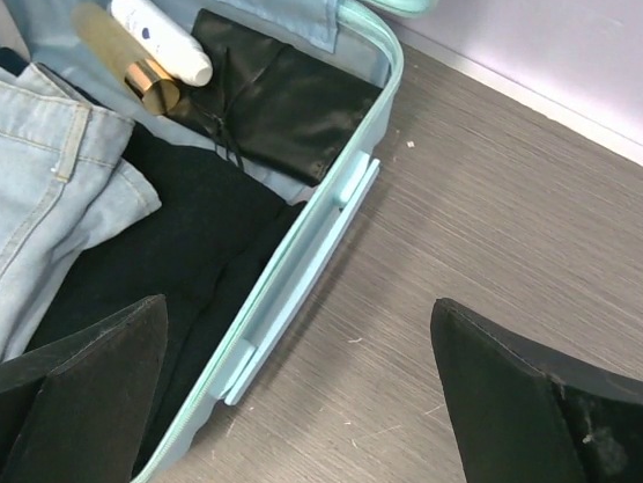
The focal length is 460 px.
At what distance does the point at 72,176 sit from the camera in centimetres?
32.6

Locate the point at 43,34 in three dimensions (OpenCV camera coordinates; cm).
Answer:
(-30.7, -22.9, 49.1)

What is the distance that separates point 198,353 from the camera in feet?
0.997

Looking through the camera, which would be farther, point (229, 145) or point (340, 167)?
point (229, 145)

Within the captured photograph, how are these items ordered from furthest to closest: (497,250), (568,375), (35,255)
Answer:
(497,250) > (35,255) > (568,375)

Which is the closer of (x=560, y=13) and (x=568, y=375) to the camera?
(x=568, y=375)

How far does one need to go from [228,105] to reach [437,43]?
253 millimetres

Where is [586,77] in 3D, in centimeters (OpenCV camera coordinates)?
(26.1, -16.2, 45.8)

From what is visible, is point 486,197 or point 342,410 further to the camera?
point 486,197

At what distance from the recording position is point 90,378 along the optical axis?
0.095 metres

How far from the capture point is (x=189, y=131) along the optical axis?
0.459 metres

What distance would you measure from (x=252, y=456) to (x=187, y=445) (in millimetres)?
62

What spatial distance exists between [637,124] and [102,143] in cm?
50.1

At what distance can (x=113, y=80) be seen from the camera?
0.493 meters

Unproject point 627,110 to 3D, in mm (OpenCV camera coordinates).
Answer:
(304, -130, 463)

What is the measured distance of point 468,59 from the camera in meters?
0.513

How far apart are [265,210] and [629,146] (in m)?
0.383

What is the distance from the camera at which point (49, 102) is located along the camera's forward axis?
34.3 centimetres

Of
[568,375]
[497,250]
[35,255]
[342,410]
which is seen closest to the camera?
[568,375]

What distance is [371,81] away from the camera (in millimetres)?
423

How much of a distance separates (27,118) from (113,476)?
338mm

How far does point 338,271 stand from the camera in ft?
1.444

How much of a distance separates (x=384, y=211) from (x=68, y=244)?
283 millimetres
